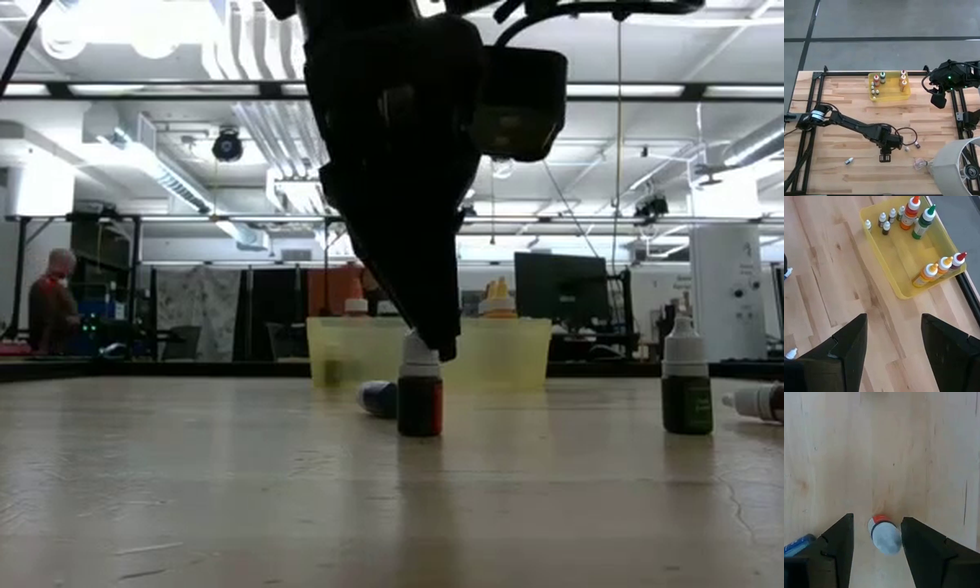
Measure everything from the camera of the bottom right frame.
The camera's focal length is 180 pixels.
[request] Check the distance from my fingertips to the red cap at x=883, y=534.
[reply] ~8 millimetres
